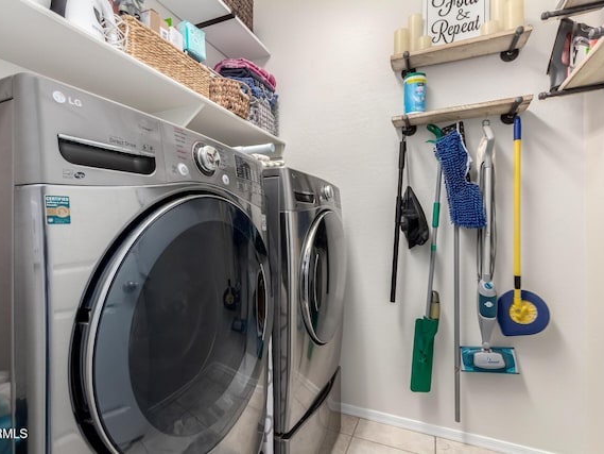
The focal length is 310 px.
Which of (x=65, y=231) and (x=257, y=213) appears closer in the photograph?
(x=65, y=231)

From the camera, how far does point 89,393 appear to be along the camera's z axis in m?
0.46

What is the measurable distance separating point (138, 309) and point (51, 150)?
282 millimetres

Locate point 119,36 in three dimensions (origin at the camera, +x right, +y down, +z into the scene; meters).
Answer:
(-0.60, -0.62, 1.00)

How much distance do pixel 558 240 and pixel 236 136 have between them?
5.44 ft

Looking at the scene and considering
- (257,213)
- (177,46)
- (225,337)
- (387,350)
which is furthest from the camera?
(387,350)

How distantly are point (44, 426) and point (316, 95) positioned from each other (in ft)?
6.04

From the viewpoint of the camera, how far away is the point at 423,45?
1.54 meters

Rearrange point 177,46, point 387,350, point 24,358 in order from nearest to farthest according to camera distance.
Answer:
point 24,358, point 177,46, point 387,350

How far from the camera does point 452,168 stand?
1405 millimetres

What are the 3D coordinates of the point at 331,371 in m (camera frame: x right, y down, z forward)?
(0.14, 0.68, 1.46)

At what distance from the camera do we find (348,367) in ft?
5.82

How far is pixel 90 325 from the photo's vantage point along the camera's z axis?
1.52 feet

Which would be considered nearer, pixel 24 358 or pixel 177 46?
pixel 24 358

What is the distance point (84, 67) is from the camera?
99cm

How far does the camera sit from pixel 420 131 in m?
1.64

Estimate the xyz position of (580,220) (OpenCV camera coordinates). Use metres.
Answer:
(1.22, -0.03, 1.41)

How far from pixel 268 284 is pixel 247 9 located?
1.67 metres

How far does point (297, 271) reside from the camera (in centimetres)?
106

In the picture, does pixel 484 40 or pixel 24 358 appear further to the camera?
pixel 484 40

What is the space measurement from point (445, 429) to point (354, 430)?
456mm

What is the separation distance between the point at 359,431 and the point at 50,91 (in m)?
1.85

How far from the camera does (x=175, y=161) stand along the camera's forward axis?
0.63m
